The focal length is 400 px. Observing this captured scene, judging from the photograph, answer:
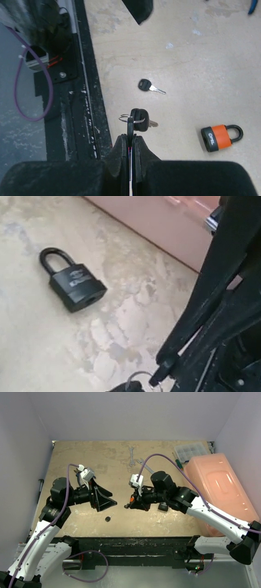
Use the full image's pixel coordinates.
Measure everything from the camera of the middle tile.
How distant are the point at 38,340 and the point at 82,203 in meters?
0.250

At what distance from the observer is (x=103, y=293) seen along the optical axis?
525 mm

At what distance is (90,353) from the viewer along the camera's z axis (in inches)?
19.10

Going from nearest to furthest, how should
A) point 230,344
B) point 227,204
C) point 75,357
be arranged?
point 227,204, point 75,357, point 230,344

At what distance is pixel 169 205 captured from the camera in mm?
574

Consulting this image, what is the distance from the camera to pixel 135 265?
60.8cm

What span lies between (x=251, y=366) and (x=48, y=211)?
36.7 centimetres

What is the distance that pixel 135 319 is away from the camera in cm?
54.8

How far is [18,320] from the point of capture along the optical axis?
1.535 ft

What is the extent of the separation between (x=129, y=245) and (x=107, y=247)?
0.132 feet

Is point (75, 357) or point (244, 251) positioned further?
point (75, 357)

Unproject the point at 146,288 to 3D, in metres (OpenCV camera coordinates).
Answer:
(0.025, -0.007, 0.591)

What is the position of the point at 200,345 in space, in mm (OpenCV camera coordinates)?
(39, 28, 215)

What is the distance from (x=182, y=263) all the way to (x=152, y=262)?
0.059m

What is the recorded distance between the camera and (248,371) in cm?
57.5

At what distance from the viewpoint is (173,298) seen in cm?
60.6
